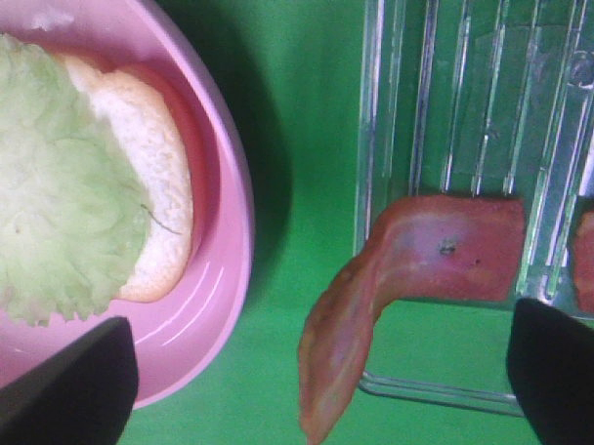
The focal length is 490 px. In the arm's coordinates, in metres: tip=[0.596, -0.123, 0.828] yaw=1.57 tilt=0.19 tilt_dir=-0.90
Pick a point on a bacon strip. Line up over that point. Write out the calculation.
Bacon strip: pixel (435, 246)
Where the gripper would land: (313, 343)
Error right in the picture ≈ 0.038 m
Error up in the picture ≈ -0.012 m, after correcting for the viewing angle (in raw pixels, the point is above the landing spot)
Picture right, in the arm's axes = (cos(yaw), sin(yaw)) = (cos(1.57), sin(1.57)) = (0.001, 1.000)
Picture up, in the arm's axes = (-sin(yaw), cos(yaw)) = (-1.000, 0.001)
Move = error right × picture right + error up × picture up = 0.038 × (0.001, 1.000) + (-0.012) × (-1.000, 0.001) = (0.012, 0.038) m
New position = tip + move = (0.596, -0.123) + (0.012, 0.038) = (0.608, -0.085) m
Length of the move = √(0.012² + 0.038²) = 0.040 m
Lined up to begin with (within 0.02 m)? 0.040 ≥ 0.02, so no
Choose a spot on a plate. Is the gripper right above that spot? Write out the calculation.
Plate: pixel (181, 331)
Where the gripper would land: (313, 343)
Error right in the picture ≈ -0.066 m
Error up in the picture ≈ -0.062 m, after correcting for the viewing angle (in raw pixels, the point is above the landing spot)
Picture right, in the arm's axes = (cos(yaw), sin(yaw)) = (cos(1.57), sin(1.57)) = (0.001, 1.000)
Picture up, in the arm's axes = (-sin(yaw), cos(yaw)) = (-1.000, 0.001)
Move = error right × picture right + error up × picture up = -0.066 × (0.001, 1.000) + (-0.062) × (-1.000, 0.001) = (0.062, -0.066) m
New position = tip + move = (0.596, -0.123) + (0.062, -0.066) = (0.658, -0.189) m
Length of the move = √(0.062² + (-0.066)²) = 0.091 m
Lined up (within 0.02 m)? 0.091 ≥ 0.02, so no
